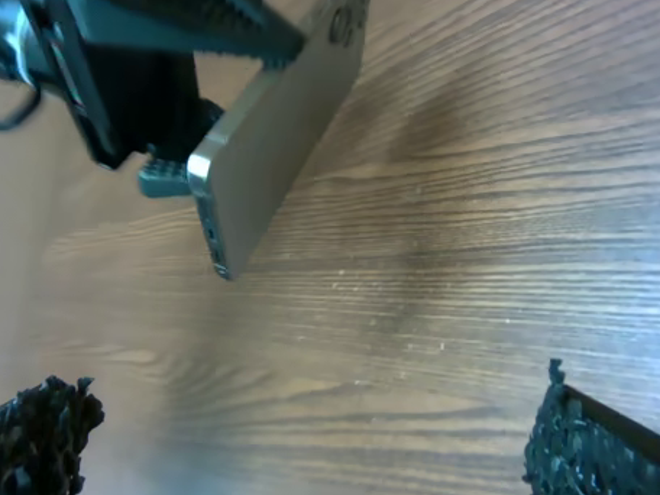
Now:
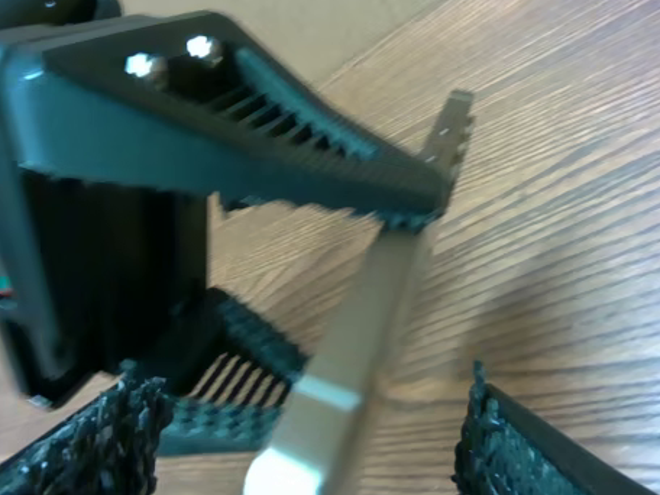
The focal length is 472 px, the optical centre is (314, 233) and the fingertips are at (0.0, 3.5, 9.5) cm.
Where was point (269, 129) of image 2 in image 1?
[208, 11]
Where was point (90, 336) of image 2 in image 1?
[128, 134]
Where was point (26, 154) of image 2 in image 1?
[84, 34]
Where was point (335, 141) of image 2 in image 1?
[246, 15]
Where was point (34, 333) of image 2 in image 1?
[96, 125]
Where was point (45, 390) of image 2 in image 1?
[107, 160]
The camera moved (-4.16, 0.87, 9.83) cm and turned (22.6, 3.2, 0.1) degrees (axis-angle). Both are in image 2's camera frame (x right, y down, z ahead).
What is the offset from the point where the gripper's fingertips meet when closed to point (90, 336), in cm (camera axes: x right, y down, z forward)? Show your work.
Match in image 1: (128, 134)
Lens distortion: small, but the parallax is too slight for a reliable depth
Depth by eye ≈ 13.7 cm
Right of the camera = (x − centre x) × depth ÷ focal length = (90 − 314) × 13.7 ÷ 472 = -6.5 cm
Down from the camera = (y − centre y) × depth ÷ focal length = (336 − 233) × 13.7 ÷ 472 = 3.0 cm
Offset = (right, down, depth) − fingertips = (-6.5, 3.0, 13.7) − (0.0, 3.5, 9.5) = (-6.5, -0.5, 4.2) cm
Between the fingers? no
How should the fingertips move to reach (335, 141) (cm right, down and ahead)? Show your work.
Match in image 1: (246, 15)
Lens distortion: small
Without the rotation = (246, 15) rotated by (-22.6, -3.2, -0.1) degrees = (226, 214)
Parallax in x = 226 − 335 = -109 px
Pixels from centre = 226 − 314 = -88 px
Depth = (focal length × move right − pixels from centre × move ahead) ÷ parallax = (472 × (-4.16) − (-88) × 9.83) ÷ (-109) = (-1963.52 − (-865.04)) ÷ (-109) = -1098.48 ÷ (-109) = 10.1 cm
Right of the camera = (x − centre x) × depth ÷ focal length = (335 − 314) × 10.1 ÷ 472 = 0.4 cm
Down from the camera = (y − centre y) × depth ÷ focal length = (141 − 233) × 10.1 ÷ 472 = -2.0 cm
Offset = (right, down, depth) − fingertips = (0.4, -2.0, 10.1) − (0.0, 3.5, 9.5) = (0.4, -5.5, 0.6) cm
Between the fingers? no
